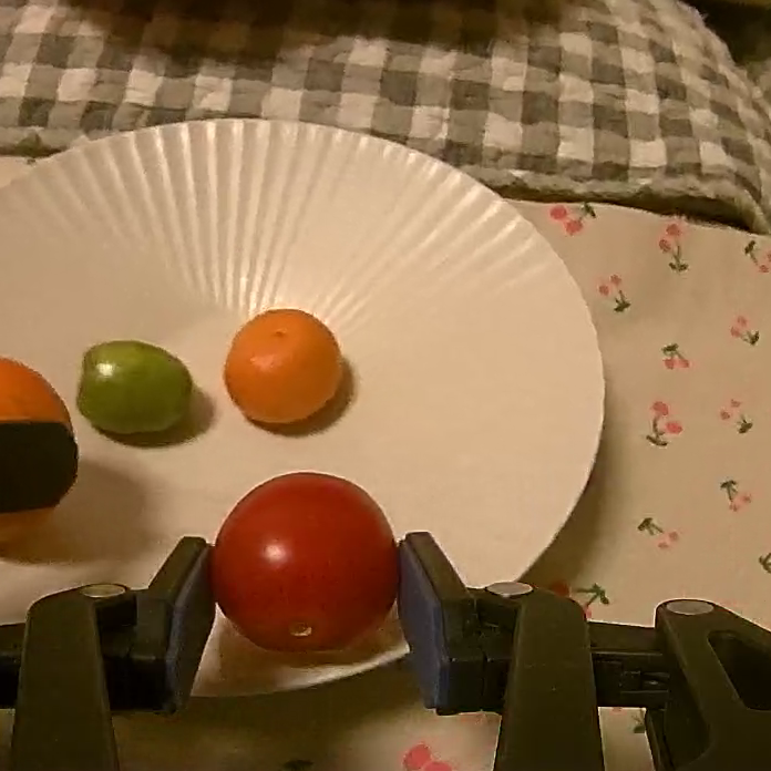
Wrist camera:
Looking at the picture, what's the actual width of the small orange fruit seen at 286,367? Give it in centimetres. Around 3.6 cm.
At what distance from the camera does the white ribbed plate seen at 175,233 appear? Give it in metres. Around 0.288 m.
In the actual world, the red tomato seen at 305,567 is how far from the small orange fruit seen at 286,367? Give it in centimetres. Around 11.2 cm.
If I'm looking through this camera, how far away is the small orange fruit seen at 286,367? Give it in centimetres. Around 23.9 cm.
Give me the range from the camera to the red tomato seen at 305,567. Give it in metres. Around 0.131 m.
